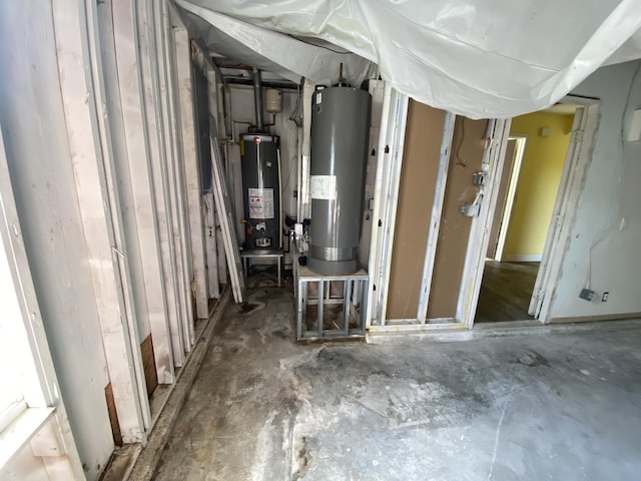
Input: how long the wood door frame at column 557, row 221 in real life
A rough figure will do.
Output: 2.3m.
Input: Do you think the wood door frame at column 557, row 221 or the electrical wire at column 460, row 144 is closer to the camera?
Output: The electrical wire.
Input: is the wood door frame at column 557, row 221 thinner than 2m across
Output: Yep.
